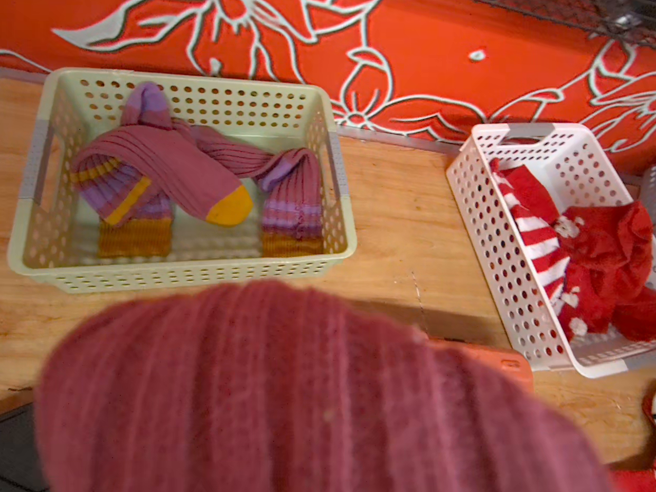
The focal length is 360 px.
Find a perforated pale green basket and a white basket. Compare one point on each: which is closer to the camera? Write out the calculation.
Perforated pale green basket: at (279, 116), depth ≈ 45.9 cm
White basket: at (568, 161), depth ≈ 54.4 cm
Depths: 45.9 < 54.4
Closer: perforated pale green basket
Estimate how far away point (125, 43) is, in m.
0.434
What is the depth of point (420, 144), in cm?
57.1
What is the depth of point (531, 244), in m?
0.404
